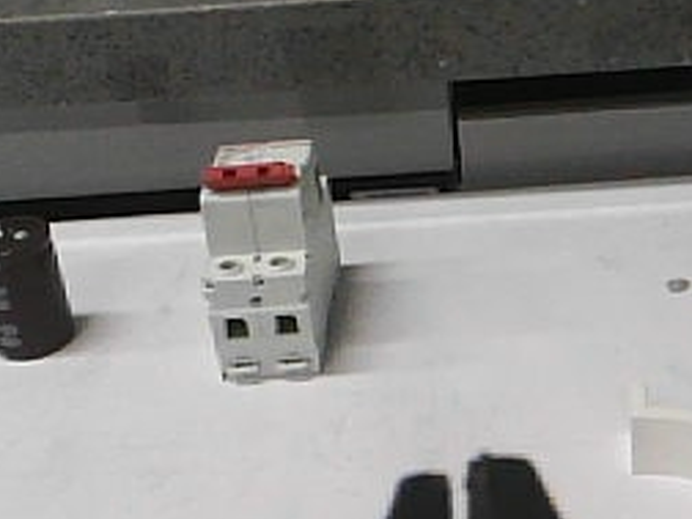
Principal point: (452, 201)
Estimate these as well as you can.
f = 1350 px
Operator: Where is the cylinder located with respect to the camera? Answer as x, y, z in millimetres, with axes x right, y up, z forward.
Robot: (-158, -21, 487)
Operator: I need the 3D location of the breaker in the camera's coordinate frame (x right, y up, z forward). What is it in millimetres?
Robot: (-65, 4, 462)
